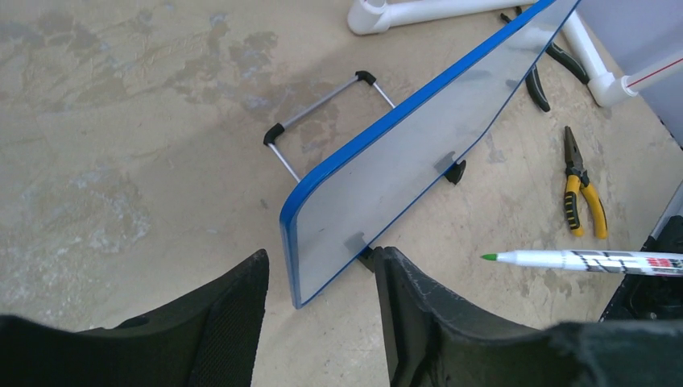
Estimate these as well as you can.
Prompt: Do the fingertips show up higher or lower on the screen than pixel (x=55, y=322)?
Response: higher

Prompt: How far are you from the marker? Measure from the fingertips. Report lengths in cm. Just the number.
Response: 13.4

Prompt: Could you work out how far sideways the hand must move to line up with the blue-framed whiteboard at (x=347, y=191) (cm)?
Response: right 0.8

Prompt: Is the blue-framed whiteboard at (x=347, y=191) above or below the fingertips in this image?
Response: above

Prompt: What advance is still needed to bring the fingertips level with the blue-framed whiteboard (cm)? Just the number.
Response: 2.8

